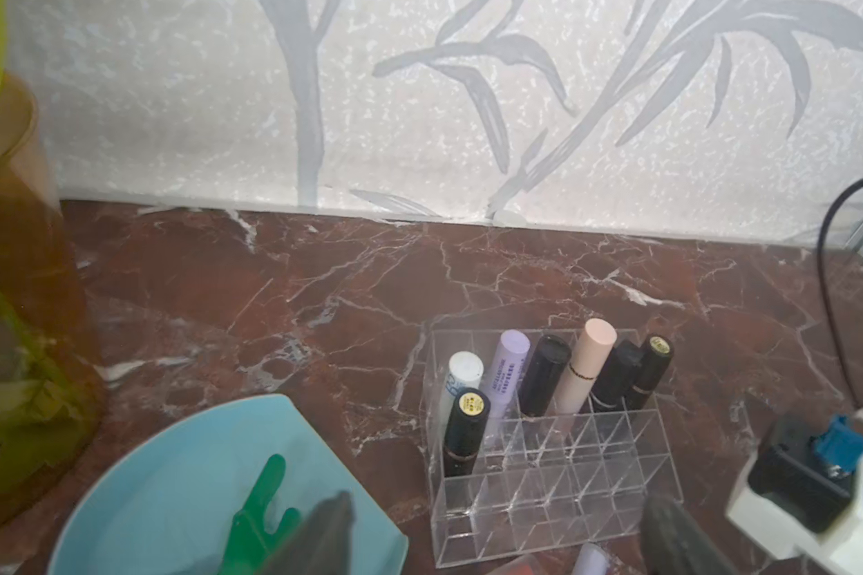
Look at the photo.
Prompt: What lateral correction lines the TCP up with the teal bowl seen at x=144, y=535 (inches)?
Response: left 6.9

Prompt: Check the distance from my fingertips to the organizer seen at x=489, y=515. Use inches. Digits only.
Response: 8.2

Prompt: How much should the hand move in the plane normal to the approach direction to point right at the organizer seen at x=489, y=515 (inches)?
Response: left 0.1, down 6.6

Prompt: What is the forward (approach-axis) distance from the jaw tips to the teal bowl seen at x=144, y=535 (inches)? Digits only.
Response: 3.4

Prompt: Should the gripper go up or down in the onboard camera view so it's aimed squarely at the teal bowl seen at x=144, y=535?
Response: down

